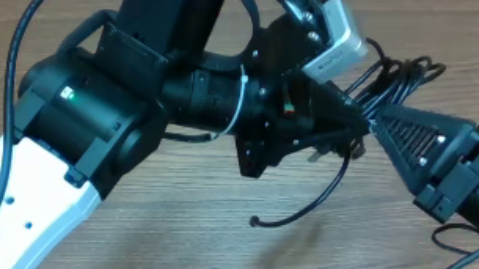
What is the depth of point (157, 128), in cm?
45.4
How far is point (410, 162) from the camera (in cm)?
57.8
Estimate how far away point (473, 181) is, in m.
0.512
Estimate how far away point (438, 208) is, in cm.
52.7
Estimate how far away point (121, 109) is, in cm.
42.9
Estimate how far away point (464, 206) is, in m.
0.544
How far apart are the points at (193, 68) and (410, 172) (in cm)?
20.1
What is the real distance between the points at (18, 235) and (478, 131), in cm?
35.6
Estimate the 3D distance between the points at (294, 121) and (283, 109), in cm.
1.2
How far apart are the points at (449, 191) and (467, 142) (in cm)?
3.8
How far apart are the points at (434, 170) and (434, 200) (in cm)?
3.1
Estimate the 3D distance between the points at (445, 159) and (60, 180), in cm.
30.3
